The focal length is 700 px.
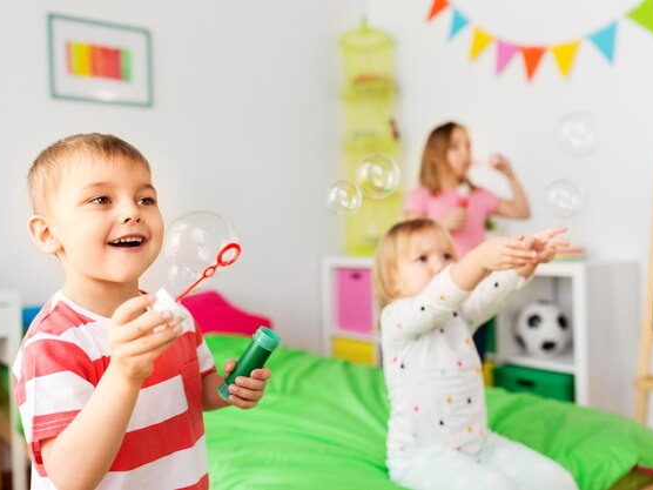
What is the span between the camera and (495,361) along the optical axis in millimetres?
2949

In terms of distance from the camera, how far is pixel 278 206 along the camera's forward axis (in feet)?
11.9

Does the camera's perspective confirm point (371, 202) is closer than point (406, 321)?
No

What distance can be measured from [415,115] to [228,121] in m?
0.99

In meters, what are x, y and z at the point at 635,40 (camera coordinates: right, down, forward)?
(1.23, -0.81, 2.77)

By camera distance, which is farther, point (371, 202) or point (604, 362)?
point (371, 202)

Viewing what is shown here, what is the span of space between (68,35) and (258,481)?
2181mm

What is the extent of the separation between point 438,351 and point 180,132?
206cm

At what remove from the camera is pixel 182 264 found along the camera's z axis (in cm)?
98

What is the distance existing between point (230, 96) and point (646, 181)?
1.92m

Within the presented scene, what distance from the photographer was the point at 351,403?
2058 millimetres

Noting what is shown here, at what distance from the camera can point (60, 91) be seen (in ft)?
9.49

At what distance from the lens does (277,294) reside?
361 centimetres

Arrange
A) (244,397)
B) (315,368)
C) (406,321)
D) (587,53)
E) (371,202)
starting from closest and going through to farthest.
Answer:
(244,397) < (406,321) < (315,368) < (587,53) < (371,202)

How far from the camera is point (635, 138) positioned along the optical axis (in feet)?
9.15

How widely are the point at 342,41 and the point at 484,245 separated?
8.88 ft

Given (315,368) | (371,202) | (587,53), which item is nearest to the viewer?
(315,368)

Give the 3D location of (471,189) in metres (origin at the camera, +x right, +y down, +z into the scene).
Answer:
(0.58, -0.22, 2.80)

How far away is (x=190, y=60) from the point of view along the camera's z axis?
3.30 m

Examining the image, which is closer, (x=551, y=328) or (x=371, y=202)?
(x=551, y=328)

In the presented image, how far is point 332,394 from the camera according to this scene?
7.06 feet

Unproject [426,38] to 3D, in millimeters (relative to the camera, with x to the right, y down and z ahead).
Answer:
(519, -1067, 3617)

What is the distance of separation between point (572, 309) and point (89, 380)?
2.51 m
